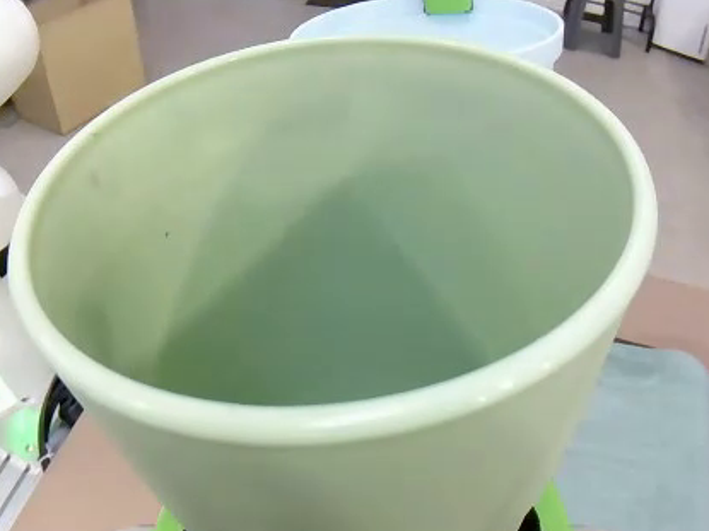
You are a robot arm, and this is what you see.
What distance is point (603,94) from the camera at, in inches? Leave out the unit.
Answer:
104.5
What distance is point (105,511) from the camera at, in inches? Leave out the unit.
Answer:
14.7
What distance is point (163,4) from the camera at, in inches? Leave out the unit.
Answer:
136.6
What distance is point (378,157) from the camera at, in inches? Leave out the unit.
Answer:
4.6
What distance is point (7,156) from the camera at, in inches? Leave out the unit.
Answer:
89.9
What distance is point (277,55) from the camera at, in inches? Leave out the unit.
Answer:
4.3
